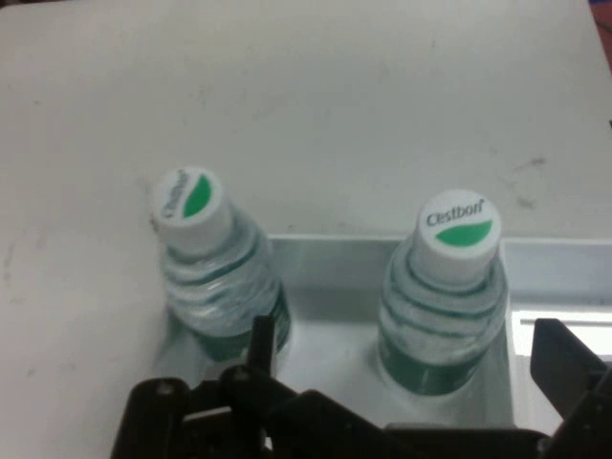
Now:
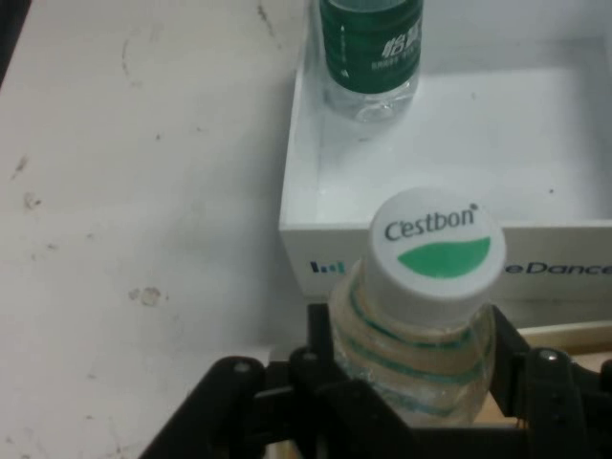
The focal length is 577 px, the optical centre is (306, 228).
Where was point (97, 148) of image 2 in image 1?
out of view
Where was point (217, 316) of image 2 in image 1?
out of view
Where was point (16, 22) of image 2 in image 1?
out of view
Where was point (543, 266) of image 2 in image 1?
out of view
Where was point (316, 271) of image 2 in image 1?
out of view
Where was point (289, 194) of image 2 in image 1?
out of view
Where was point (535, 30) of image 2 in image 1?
hidden
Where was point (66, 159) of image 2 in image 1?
out of view
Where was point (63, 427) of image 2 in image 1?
out of view
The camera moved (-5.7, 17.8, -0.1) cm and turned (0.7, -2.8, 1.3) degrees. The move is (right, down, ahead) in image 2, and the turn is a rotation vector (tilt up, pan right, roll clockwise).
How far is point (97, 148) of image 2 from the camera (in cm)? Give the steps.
Same point in image 1: out of view, so can't triangulate
Estimated depth ~ 42.9 cm
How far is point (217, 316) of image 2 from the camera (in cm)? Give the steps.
Same point in image 1: out of view, so can't triangulate
Estimated depth ~ 34.8 cm
